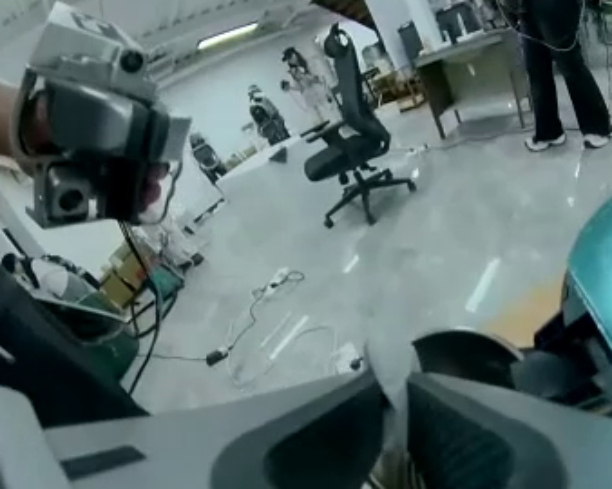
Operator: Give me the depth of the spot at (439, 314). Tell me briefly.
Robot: 0.92 m from the camera.
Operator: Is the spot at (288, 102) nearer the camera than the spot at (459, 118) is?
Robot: no
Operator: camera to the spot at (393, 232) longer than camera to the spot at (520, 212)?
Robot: yes
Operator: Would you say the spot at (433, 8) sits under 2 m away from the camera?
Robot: no
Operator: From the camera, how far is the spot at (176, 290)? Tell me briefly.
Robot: It's roughly 2.92 m from the lens.
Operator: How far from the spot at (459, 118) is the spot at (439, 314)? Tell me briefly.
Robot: Approximately 2.43 m.
